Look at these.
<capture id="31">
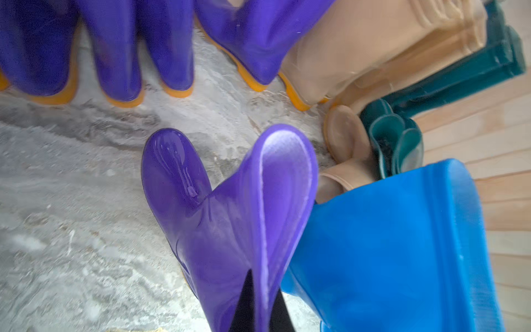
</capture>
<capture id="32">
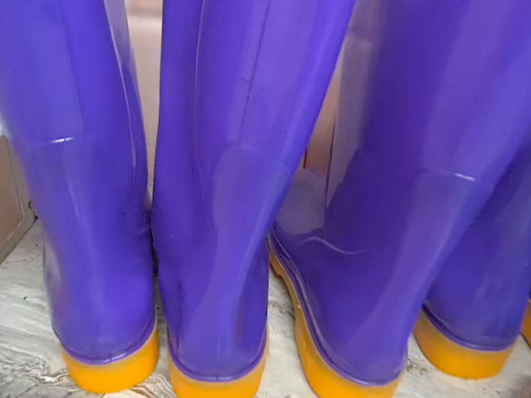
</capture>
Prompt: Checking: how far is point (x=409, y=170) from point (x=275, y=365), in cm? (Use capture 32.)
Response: It's about 15.0 cm.

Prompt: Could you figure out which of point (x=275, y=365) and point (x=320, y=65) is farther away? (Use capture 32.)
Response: Point (x=275, y=365), it's more distant.

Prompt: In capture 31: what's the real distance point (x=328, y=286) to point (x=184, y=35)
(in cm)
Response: 31.9 cm or so.

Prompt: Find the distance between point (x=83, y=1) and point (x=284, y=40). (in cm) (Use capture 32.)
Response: It comes to 7.2 cm.

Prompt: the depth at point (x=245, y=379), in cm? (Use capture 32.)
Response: That's 25.2 cm.

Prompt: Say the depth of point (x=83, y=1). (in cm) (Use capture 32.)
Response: It's about 17.9 cm away.

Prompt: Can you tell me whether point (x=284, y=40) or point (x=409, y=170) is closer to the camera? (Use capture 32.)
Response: Point (x=284, y=40) is in front.

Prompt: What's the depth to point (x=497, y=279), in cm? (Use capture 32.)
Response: Somewhere near 26.0 cm.

